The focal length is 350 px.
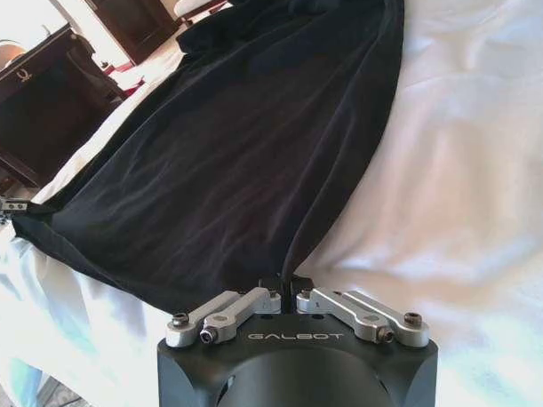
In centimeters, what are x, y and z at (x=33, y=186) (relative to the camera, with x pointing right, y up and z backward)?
(-200.4, 14.6, -288.3)

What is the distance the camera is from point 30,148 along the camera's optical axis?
2.854 metres

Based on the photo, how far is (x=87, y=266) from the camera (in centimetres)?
32.6

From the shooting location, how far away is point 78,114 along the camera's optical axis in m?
3.202

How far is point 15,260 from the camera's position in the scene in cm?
43.5

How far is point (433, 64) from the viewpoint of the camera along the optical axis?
28.0 cm

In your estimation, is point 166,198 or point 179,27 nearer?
point 166,198

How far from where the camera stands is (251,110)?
1.227ft

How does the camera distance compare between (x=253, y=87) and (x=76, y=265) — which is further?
(x=253, y=87)

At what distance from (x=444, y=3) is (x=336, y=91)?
0.465 ft

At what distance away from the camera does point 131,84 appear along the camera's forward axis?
3715mm

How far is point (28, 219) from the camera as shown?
43.2 centimetres

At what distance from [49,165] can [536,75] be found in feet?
11.335

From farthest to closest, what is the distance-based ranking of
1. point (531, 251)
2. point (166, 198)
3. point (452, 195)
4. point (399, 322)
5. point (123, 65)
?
1. point (123, 65)
2. point (166, 198)
3. point (452, 195)
4. point (531, 251)
5. point (399, 322)

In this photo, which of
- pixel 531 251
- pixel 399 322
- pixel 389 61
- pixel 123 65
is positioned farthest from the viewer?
pixel 123 65

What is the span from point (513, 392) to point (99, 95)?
384.4 cm

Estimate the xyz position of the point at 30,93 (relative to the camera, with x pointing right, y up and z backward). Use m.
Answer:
(-1.990, 0.909, -2.829)

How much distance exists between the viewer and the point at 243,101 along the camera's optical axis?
0.395 m

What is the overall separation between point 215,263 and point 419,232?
0.446ft

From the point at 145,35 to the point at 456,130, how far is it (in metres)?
5.283

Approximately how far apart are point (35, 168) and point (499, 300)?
135.95 inches

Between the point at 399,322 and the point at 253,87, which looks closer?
the point at 399,322

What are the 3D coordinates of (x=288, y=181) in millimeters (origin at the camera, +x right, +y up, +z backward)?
(13, 17, -275)
